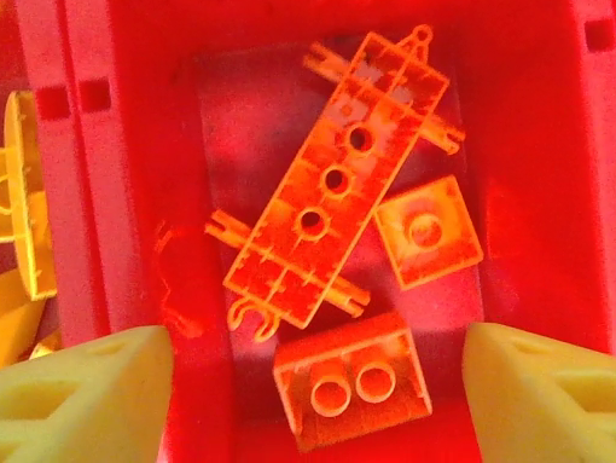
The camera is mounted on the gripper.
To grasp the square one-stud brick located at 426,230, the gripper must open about 3.2 centimetres.
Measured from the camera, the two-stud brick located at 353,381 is 16.1 centimetres away.
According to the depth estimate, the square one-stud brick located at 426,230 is 17.0 centimetres from the camera.
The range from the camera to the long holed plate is 16.1 centimetres.
